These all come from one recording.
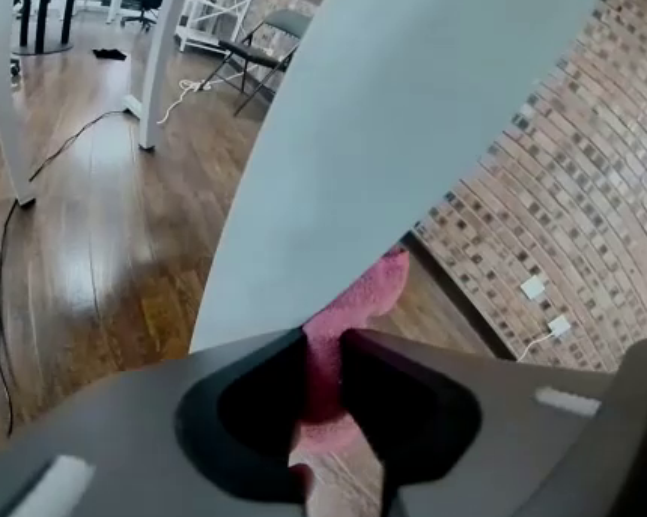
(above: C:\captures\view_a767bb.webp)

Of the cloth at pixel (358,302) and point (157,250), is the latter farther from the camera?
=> Yes.
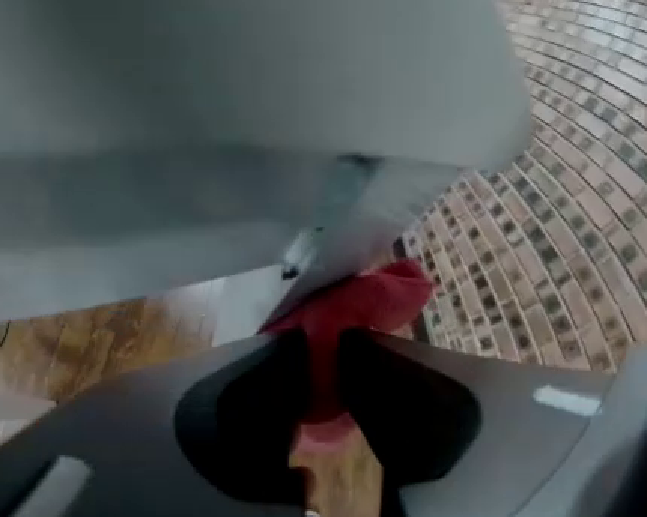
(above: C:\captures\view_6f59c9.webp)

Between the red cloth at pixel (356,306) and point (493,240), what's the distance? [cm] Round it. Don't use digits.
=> Eighty-two centimetres.
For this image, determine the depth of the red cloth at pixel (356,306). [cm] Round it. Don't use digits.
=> Eleven centimetres.
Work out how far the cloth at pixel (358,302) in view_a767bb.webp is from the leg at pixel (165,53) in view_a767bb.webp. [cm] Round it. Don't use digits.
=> Ninety-two centimetres.
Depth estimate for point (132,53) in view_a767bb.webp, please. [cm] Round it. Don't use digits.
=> One hundred eleven centimetres.
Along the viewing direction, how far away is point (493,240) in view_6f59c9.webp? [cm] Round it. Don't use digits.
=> Sixty-nine centimetres.
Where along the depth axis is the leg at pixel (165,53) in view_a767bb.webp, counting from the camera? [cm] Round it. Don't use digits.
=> Forty-six centimetres.
